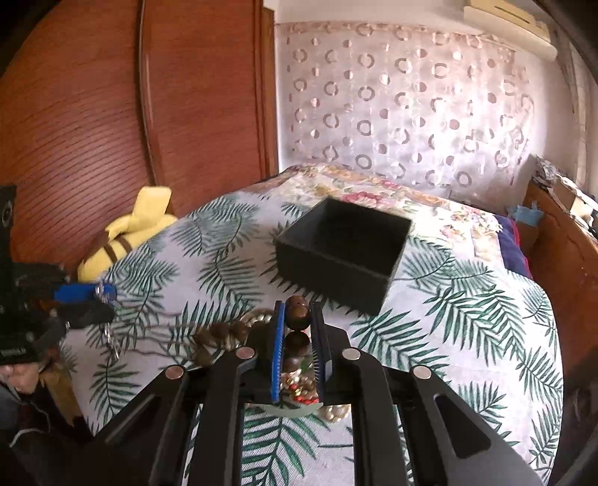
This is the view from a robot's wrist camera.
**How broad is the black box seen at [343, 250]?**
141 mm.

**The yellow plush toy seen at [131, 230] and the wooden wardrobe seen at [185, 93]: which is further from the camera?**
The wooden wardrobe.

